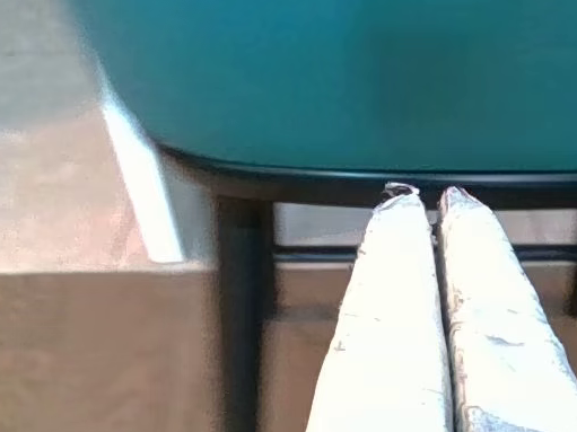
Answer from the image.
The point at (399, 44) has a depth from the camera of 26 cm.
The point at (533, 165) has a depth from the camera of 30 cm.
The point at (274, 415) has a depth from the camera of 87 cm.
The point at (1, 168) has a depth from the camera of 127 cm.
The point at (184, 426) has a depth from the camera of 86 cm.
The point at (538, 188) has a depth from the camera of 31 cm.
